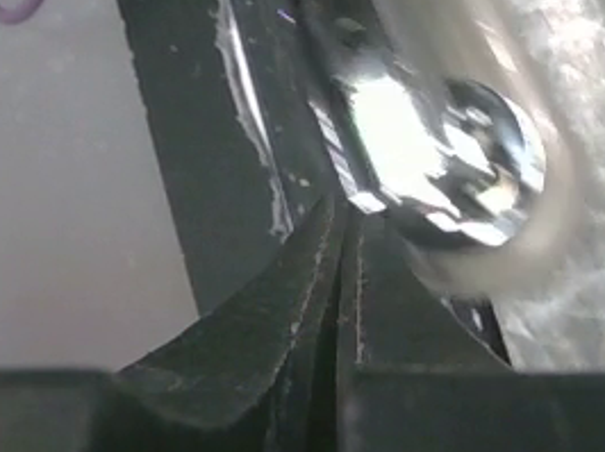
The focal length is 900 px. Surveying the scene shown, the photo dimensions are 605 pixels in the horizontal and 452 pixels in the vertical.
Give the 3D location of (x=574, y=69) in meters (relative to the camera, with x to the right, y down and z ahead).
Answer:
(0.089, -0.051, 0.284)

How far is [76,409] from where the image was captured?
35 mm

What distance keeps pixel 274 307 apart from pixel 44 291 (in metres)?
0.343

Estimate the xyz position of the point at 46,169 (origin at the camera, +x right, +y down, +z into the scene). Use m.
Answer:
(-0.115, -0.027, 0.416)

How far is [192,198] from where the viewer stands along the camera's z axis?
1.214 feet

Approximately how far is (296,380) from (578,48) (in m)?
0.235

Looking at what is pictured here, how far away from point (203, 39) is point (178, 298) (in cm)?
10.6

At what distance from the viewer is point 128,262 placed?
0.393 meters

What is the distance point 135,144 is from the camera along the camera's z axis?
0.386 m

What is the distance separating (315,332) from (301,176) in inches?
9.89

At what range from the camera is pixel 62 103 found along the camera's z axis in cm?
40.9

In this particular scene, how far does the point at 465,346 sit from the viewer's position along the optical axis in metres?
0.087

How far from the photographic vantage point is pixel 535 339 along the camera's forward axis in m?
0.299

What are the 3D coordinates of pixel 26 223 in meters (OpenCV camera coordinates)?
(-0.126, -0.002, 0.426)

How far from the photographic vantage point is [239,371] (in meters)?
0.081

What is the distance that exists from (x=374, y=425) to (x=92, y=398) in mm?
11

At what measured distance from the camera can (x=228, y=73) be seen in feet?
1.168

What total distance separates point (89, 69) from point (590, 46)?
22.1 cm
